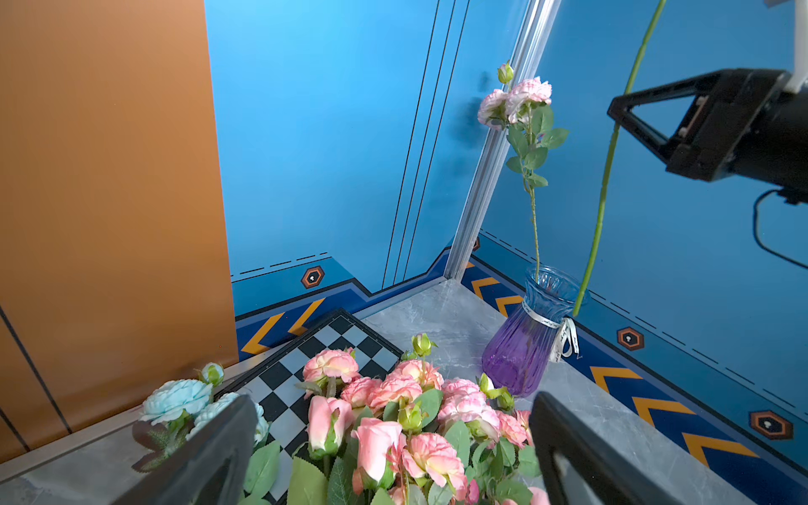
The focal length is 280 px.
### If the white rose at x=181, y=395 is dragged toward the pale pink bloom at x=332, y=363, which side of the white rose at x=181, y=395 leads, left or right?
Right

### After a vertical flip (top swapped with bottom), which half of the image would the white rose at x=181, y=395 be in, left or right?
Left

